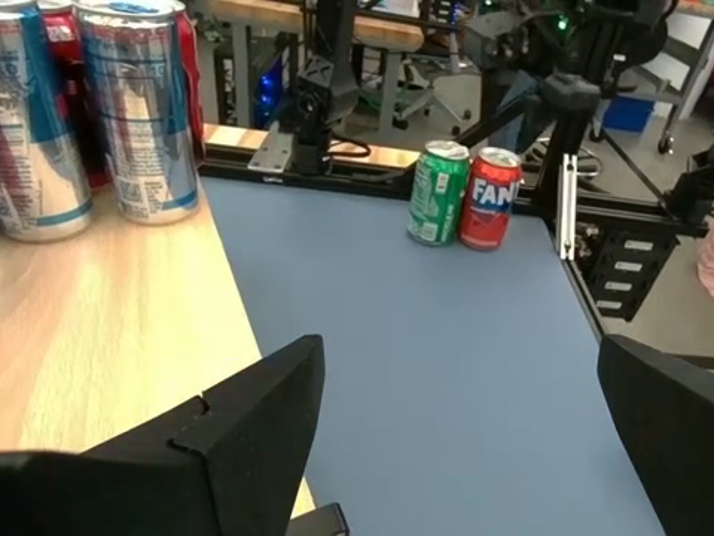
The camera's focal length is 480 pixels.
What move do the gripper fingers need, in their own frame, to reach the silver-and-blue can @ (127,30)? [centimetres] Reply in plain English.
Head 16.6 cm to the left, 9.0 cm up and 18.4 cm forward.
